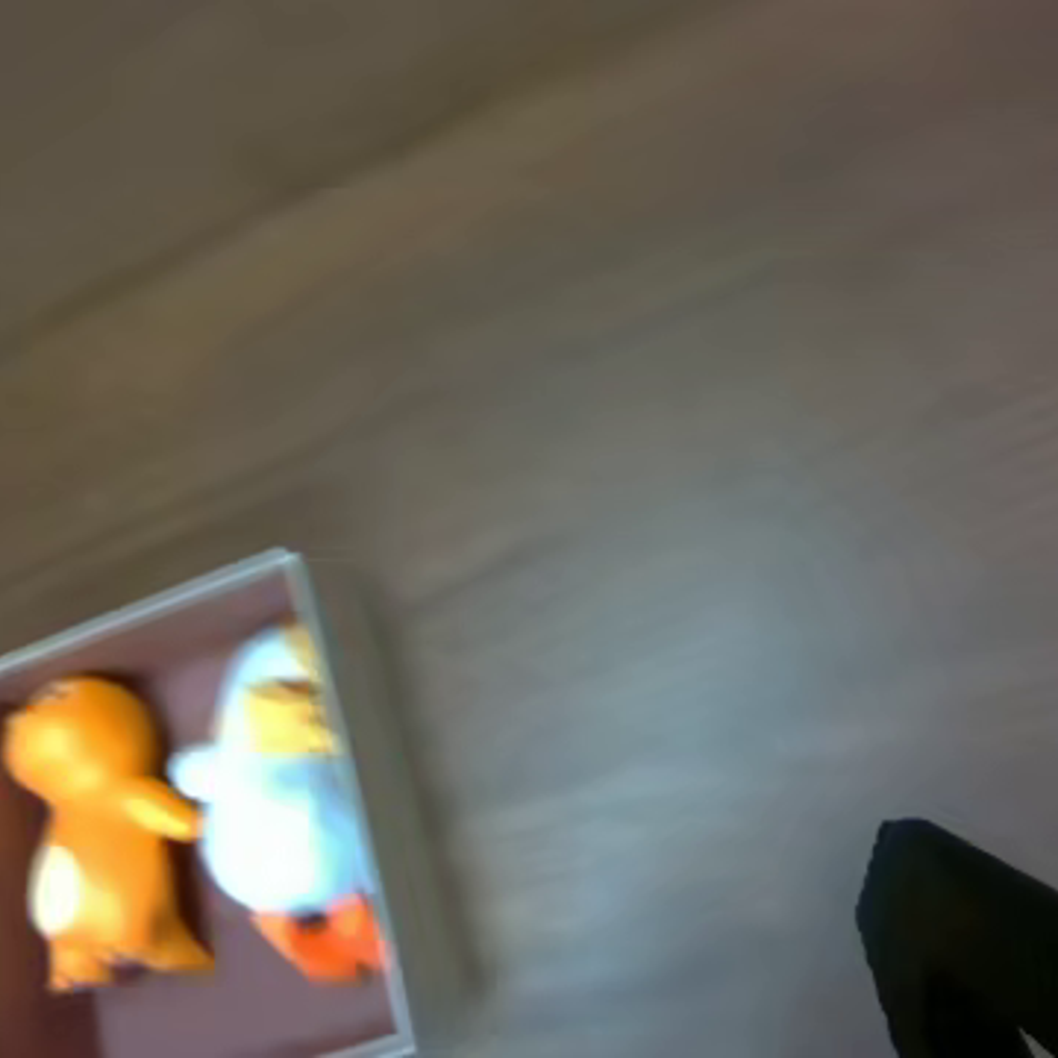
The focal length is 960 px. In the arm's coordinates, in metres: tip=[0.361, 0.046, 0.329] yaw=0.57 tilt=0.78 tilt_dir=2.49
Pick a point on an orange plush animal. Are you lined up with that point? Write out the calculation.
Orange plush animal: at (80, 733)
Going straight down, the gripper lands at: (652, 831)
Error right in the picture: about -0.254 m
Error up in the picture: about 0.041 m
Picture right, in the arm's axes = (cos(yaw), sin(yaw)) = (cos(0.57), sin(0.57)) = (0.842, 0.540)
Picture up, in the arm's axes = (-sin(yaw), cos(yaw)) = (-0.540, 0.842)
Move = error right * picture right + error up * picture up = -0.254 * (0.842, 0.540) + 0.041 * (-0.540, 0.842) = (-0.236, -0.103) m
New position = tip + move = (0.361, 0.046) + (-0.236, -0.103) = (0.125, -0.057) m
Distance to move = sqrt((-0.236)^2 + (-0.103)^2) = 0.257 m
Lined up (within 0.02 m)? 0.257 >= 0.02, so no
